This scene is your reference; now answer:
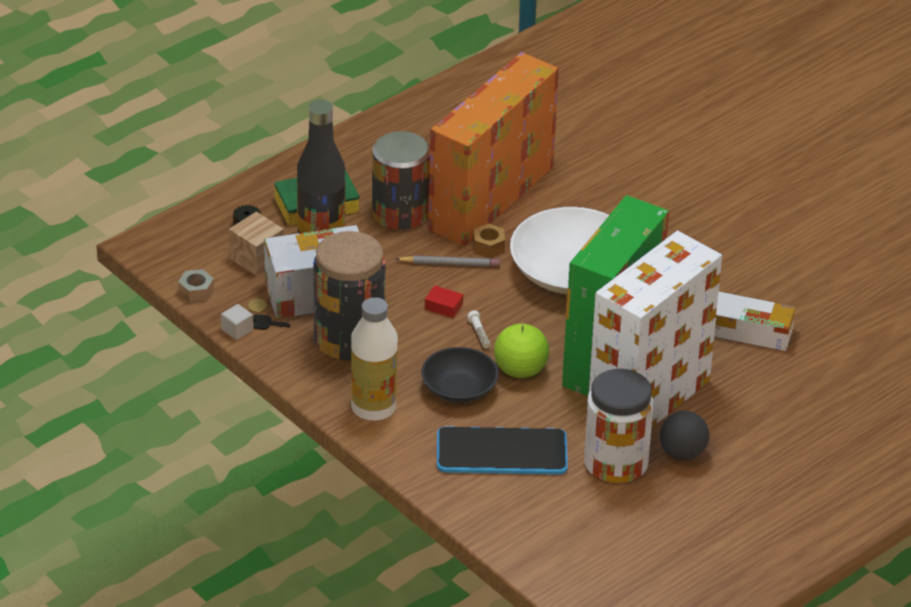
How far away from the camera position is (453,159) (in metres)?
4.170

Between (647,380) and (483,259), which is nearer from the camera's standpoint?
(647,380)

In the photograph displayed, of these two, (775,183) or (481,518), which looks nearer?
(481,518)

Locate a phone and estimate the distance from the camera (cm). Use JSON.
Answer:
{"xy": [502, 450], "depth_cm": 394.7}

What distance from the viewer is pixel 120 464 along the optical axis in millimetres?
4913

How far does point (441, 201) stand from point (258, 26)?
1.600 metres

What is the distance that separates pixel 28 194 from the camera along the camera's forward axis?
17.673 feet

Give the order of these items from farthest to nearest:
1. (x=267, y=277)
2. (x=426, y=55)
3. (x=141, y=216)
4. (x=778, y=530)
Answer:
(x=426, y=55) > (x=141, y=216) > (x=267, y=277) > (x=778, y=530)

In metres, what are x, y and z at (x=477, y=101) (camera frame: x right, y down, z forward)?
(0.028, -0.256, 4.210)

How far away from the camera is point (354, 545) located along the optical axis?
188.79 inches

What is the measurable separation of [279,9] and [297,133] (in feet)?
1.153

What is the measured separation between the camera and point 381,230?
4266 mm

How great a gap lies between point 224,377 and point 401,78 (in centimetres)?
80.9

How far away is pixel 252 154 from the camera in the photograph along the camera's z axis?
17.984 feet

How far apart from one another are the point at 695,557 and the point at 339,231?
648 mm

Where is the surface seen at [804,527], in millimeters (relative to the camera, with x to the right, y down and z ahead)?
(405, 261, 3872)

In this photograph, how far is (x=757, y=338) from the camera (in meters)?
4.106

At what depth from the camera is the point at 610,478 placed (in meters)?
3.910
